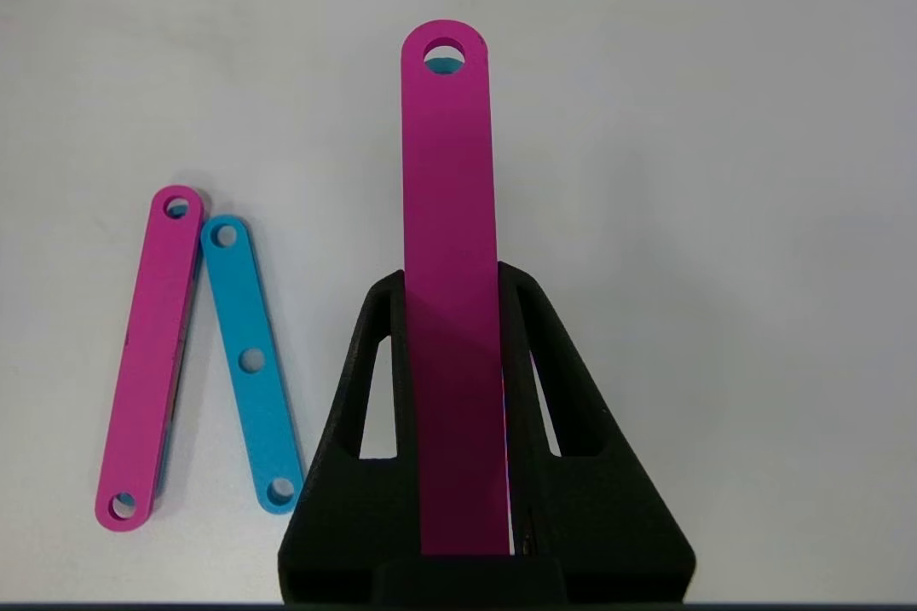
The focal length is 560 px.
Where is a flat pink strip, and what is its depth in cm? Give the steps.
Location: (449, 254)
Endpoints: (405, 290), (498, 285)
Span in the image = sqrt((498 - 405)^2 + (290 - 285)^2) = 93 px
True span ≈ 2.0 cm
Distance = focal length * true span / span in the image = 560 * 2.0 / 93 = 12.0 cm
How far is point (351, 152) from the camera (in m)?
0.233
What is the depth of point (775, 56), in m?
0.258
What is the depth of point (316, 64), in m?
0.238
